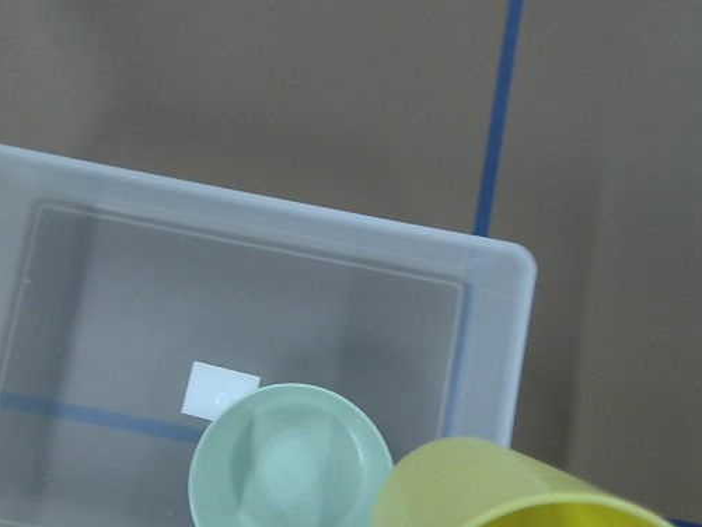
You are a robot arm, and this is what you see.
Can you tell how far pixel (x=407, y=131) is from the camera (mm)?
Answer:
Its depth is about 448 millimeters.
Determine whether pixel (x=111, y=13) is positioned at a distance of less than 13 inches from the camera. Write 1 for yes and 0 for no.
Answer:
0
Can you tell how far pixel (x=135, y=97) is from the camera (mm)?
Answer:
About 442 millimeters.
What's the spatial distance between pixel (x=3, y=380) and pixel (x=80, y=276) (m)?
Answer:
They're about 0.084 meters apart.
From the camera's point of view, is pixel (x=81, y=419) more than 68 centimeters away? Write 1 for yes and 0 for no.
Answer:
0
